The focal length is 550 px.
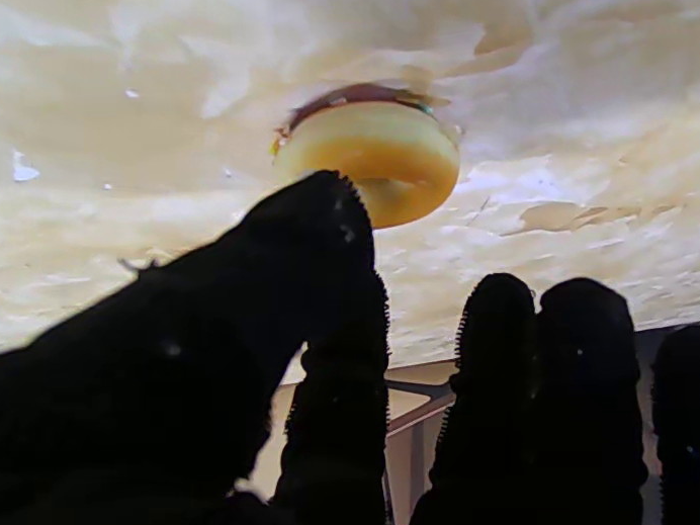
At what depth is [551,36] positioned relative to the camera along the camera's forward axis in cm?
12.9

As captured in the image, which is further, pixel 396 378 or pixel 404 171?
pixel 396 378

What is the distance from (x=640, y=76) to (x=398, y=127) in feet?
0.23

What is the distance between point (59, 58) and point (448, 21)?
0.266ft

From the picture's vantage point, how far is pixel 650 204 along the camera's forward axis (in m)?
0.22

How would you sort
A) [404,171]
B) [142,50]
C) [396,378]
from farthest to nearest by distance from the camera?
[396,378], [404,171], [142,50]

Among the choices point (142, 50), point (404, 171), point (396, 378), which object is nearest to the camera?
point (142, 50)

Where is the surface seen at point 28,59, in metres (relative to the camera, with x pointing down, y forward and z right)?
(-0.041, 0.125, -0.064)

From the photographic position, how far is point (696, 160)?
0.19 metres

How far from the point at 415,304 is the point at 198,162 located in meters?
0.17

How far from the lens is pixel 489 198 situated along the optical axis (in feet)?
0.66

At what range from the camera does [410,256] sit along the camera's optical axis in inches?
9.49

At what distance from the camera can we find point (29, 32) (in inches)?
4.68

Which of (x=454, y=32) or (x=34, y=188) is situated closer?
(x=454, y=32)

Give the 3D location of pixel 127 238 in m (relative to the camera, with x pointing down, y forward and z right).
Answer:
(-0.008, 0.199, -0.073)

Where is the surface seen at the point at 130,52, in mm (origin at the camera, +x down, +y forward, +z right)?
(-43, 125, -44)

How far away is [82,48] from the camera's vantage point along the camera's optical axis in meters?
0.12

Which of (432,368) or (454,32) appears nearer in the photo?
(454,32)

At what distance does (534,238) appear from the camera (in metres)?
0.24

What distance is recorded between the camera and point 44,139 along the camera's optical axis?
148mm

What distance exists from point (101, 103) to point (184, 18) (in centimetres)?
3.3

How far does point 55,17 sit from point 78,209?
75 mm

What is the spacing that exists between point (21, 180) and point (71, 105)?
0.122 ft
